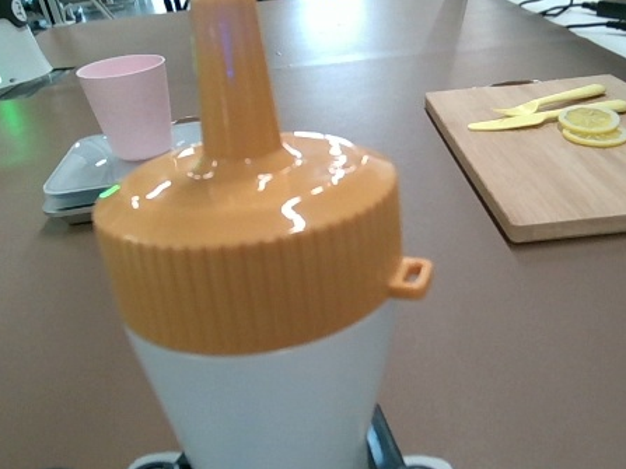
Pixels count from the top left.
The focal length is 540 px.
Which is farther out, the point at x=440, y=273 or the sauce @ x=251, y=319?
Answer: The point at x=440, y=273.
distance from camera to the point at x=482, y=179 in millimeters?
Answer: Roughly 457 mm.
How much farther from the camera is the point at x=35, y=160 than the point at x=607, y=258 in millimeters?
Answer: Roughly 291 mm.
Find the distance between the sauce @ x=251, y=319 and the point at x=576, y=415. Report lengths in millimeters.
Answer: Roughly 248 mm.
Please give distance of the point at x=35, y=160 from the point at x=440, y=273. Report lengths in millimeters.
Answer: Roughly 522 mm.
